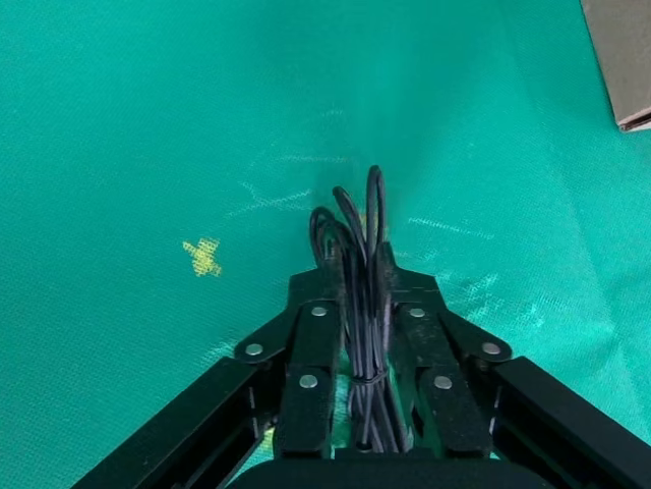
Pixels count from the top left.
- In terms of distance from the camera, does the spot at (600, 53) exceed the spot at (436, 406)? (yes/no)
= yes
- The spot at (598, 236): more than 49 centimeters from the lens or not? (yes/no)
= no
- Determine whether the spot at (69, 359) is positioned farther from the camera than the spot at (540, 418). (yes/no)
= yes
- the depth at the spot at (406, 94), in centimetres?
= 18.6
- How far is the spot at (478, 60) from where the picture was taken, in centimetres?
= 19.6
